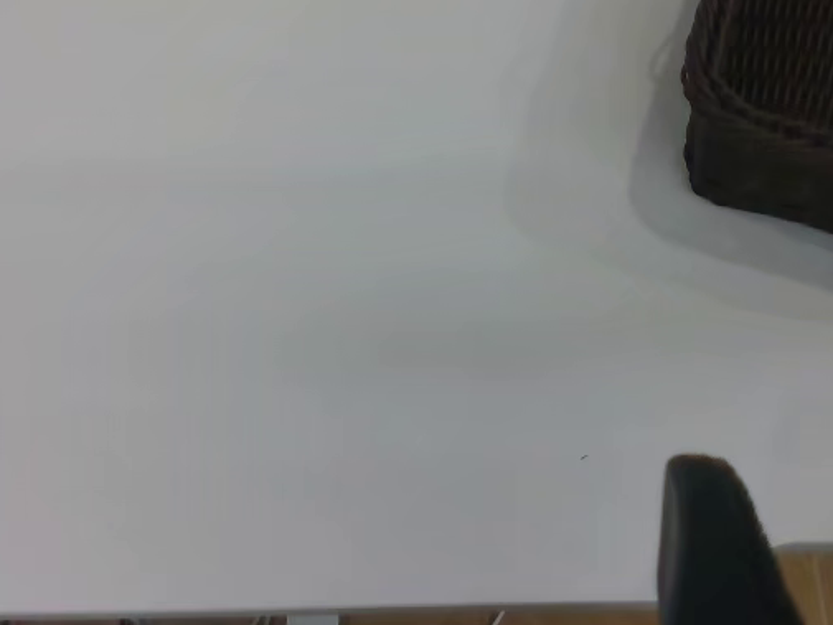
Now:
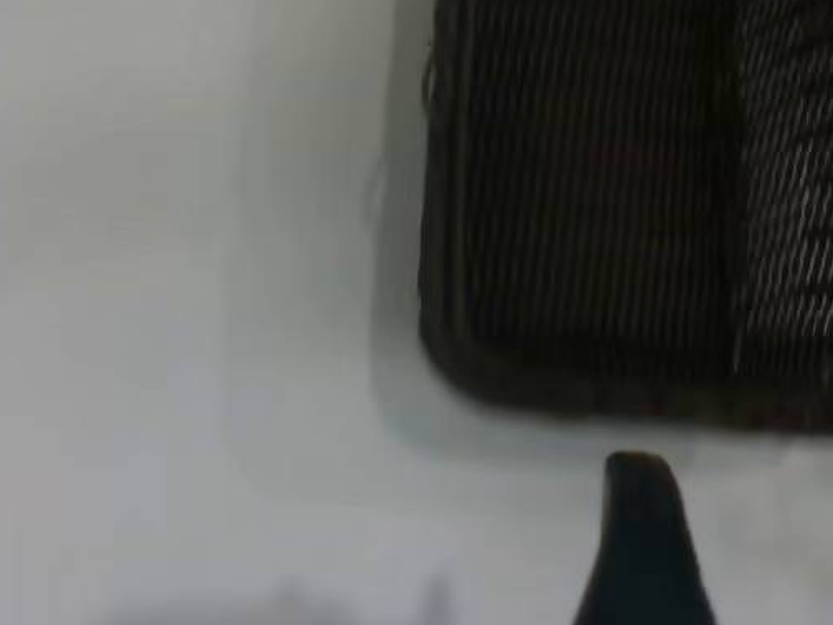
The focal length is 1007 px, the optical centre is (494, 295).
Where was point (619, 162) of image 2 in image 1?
out of view
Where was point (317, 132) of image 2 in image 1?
[624, 9]
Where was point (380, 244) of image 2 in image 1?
[655, 94]
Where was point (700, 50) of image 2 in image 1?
out of view
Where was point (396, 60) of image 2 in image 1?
out of view
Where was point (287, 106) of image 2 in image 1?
out of view
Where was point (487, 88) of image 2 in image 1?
out of view
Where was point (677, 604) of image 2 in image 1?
on the gripper
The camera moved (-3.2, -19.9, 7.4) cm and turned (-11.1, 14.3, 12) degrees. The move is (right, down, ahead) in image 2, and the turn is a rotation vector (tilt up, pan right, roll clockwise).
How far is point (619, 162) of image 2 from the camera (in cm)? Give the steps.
In image 1: out of view, so can't triangulate
Depth by eye ≈ 48.0 cm
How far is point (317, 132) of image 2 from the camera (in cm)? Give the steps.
In image 1: (624, 9)
Lens distortion: small
With the camera's turn undone = (624, 9) rotated by (11.1, -14.3, -12) degrees = (283, -215)
Parallax in y = -215 - 132 = -347 px
Pixels from centre = -215 - 295 = -510 px
Depth = (focal length · move down - pixels from centre · move ahead) / parallax = (1007 · (-19.9) - (-510) · 7.4) / (-347) = (-20039.3 - (-3774)) / (-347) = -16265.3 / (-347) = 46.9 cm
